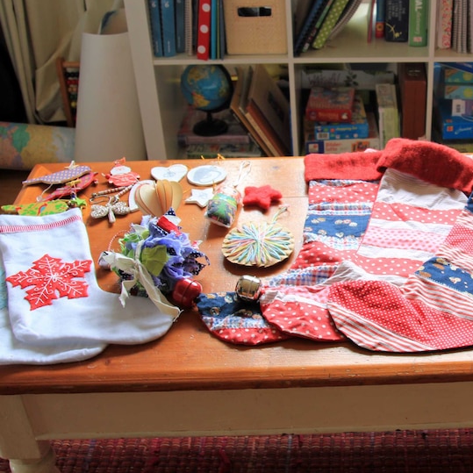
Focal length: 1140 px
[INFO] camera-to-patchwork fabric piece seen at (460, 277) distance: 1.84 meters
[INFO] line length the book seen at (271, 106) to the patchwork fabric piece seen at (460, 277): 1.14 meters
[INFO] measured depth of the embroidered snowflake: 1.82 meters
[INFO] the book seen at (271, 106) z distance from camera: 2.84 meters
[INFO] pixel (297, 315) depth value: 1.78 meters
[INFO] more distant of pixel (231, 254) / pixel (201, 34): pixel (201, 34)
